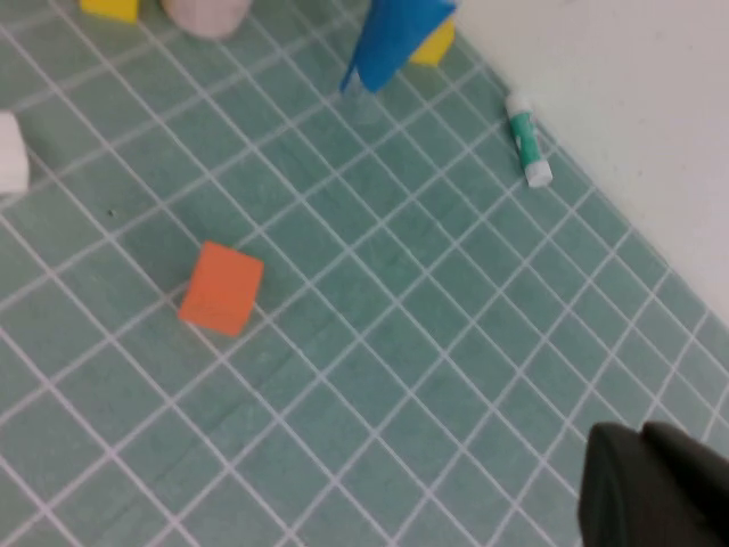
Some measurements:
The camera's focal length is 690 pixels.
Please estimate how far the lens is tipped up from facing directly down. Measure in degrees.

around 37 degrees

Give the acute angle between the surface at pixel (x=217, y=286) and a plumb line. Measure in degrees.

around 84 degrees

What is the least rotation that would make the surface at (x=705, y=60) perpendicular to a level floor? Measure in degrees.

around 2 degrees

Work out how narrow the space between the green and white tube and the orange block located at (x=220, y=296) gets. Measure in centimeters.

around 28.6 centimeters

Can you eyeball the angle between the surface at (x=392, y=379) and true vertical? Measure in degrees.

around 90 degrees

